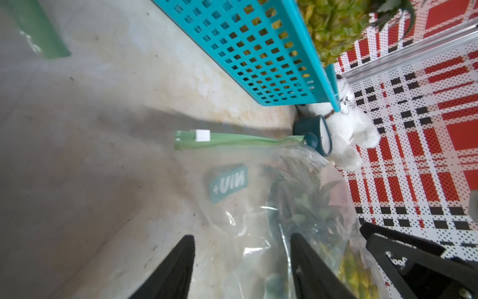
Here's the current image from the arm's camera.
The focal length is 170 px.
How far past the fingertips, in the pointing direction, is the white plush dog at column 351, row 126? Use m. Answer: About 0.312 metres along the axis.
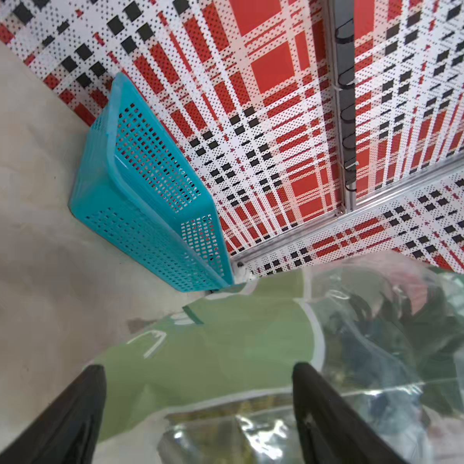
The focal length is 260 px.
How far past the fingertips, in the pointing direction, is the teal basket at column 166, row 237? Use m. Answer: About 0.248 metres along the axis.
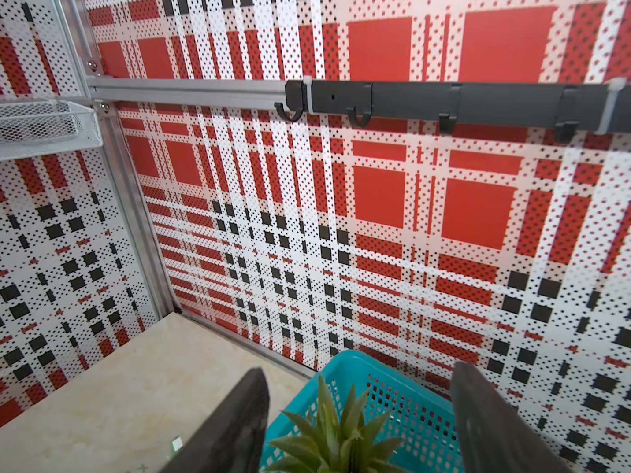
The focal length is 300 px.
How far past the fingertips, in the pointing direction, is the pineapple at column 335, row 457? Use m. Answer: About 0.058 metres along the axis.
